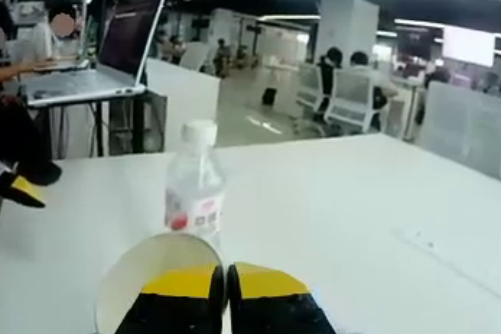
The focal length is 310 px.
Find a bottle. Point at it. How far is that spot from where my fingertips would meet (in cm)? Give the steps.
Where the fingertips would meet: pixel (245, 253), depth ≈ 12.8 cm
Bottle: pixel (197, 180), depth ≈ 28.5 cm
Forward = object depth - fingertip depth = 28.5 - 12.8 = 15.7 cm
Right of the fingertips ≈ -3.3 cm
Down from the fingertips ≈ -0.7 cm
Straight-line distance = √(forward² + right² + down²) = √(15.7² + (-3.3)² + (-0.7)²) = 16.1 cm
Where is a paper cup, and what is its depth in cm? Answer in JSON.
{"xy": [160, 253], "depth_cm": 14.0}
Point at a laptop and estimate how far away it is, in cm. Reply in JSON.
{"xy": [116, 75], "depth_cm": 73.6}
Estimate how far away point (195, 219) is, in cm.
28.7
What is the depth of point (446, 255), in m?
0.352
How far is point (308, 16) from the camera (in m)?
4.971
